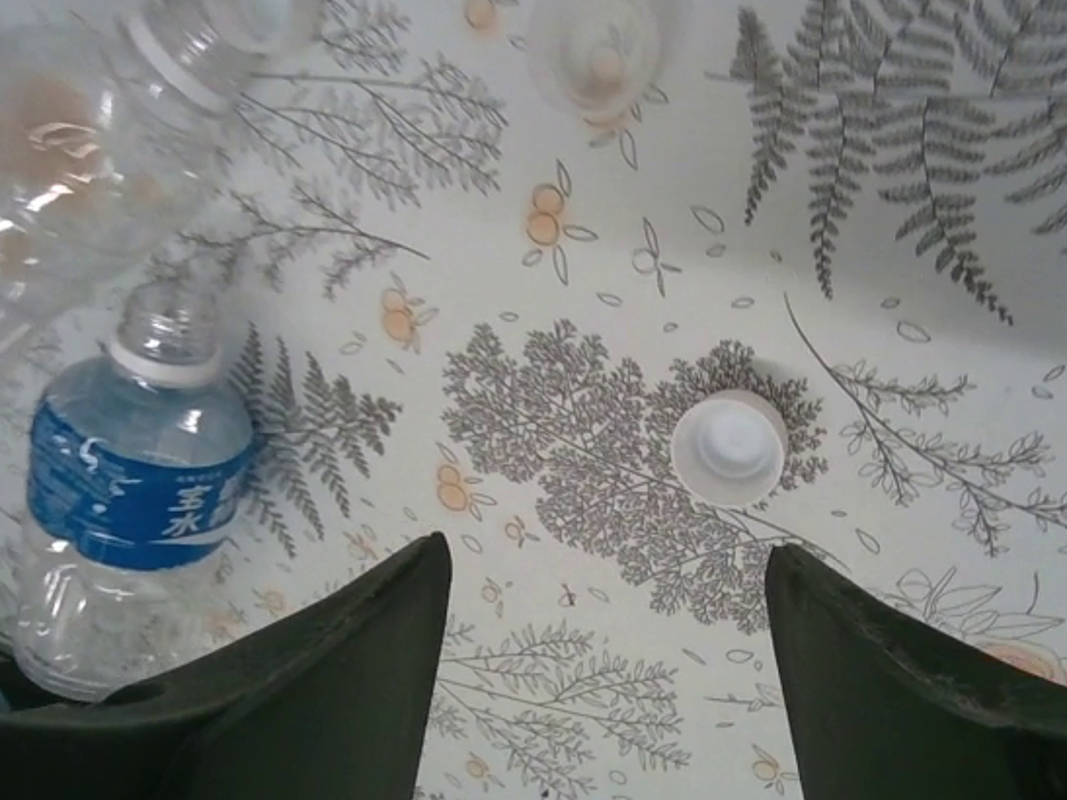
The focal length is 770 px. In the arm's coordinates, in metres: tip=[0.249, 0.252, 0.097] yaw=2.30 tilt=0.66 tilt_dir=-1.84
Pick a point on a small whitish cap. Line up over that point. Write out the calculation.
Small whitish cap: at (728, 445)
Where the gripper would land: (713, 444)
Offset right in the image ≈ 0.004 m
Offset up in the image ≈ -0.001 m
Image right, in the arm's axes = (cos(yaw), sin(yaw)) = (cos(2.30), sin(2.30)) = (-0.666, 0.746)
Image up, in the arm's axes = (-sin(yaw), cos(yaw)) = (-0.746, -0.666)
Move = offset right × image right + offset up × image up = 0.004 × (-0.666, 0.746) + (-0.001) × (-0.746, -0.666) = (-0.002, 0.004) m
Goal = tip + move = (0.249, 0.252) + (-0.002, 0.004) = (0.247, 0.256) m
Distance to move = √((-0.002)² + 0.004²) = 0.004 m
Lined up already (within 0.02 m)? 0.004 < 0.02, so yes
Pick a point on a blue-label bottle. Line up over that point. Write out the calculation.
Blue-label bottle: at (133, 488)
Where the gripper would land: (713, 444)
Offset right in the image ≈ -0.170 m
Offset up in the image ≈ -0.020 m
Image right, in the arm's axes = (cos(yaw), sin(yaw)) = (cos(2.30), sin(2.30)) = (-0.666, 0.746)
Image up, in the arm's axes = (-sin(yaw), cos(yaw)) = (-0.746, -0.666)
Move = offset right × image right + offset up × image up = -0.170 × (-0.666, 0.746) + (-0.020) × (-0.746, -0.666) = (0.128, -0.114) m
Goal = tip + move = (0.249, 0.252) + (0.128, -0.114) = (0.377, 0.138) m
Distance to move = √(0.128² + (-0.114)²) = 0.171 m
Lined up already (within 0.02 m)? 0.171 ≥ 0.02, so no
